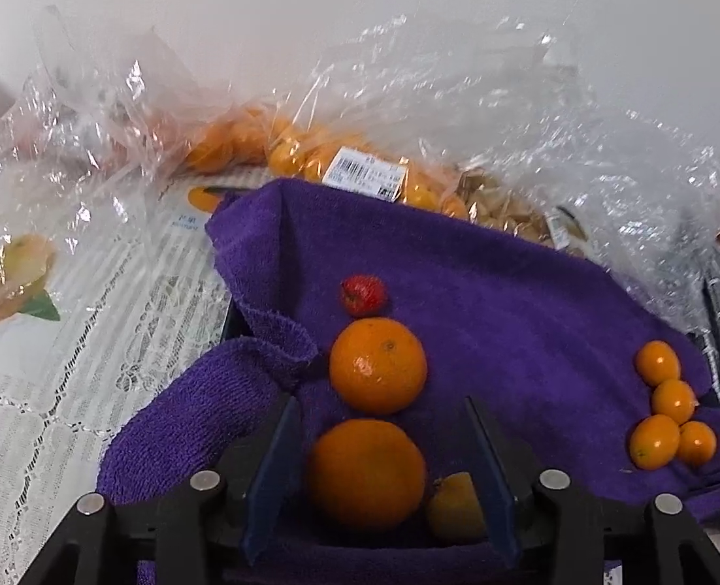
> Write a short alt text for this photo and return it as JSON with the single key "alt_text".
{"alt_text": "A black gripper above a purple towel holding oranges, a strawberry and small orange fruits, with clear plastic bags behind."}
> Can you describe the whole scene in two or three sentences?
A purple towel is spread out with several fruits on it, including two large orange citrus fruits, a red strawberry and a cluster of small orange fruits on the right. Clear plastic bags, some with more orange fruit inside, lie behind it on a white patterned cloth. The dark fingers of a gripper reach in from the bottom.
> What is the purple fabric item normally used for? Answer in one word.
Drying
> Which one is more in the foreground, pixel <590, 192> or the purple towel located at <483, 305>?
The purple towel located at <483, 305>.
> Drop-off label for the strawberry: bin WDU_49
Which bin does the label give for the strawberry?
The strawberry should go in bin WDU_49.
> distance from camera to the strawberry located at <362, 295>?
201 mm.
